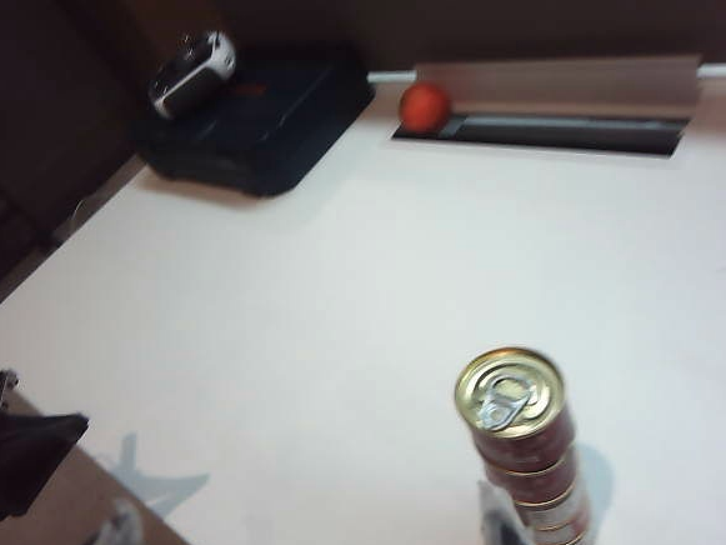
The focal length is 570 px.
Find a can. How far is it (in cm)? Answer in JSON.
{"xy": [510, 390], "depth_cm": 29.0}
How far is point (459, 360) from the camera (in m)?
0.53
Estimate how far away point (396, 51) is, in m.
0.85
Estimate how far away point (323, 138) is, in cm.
84.9
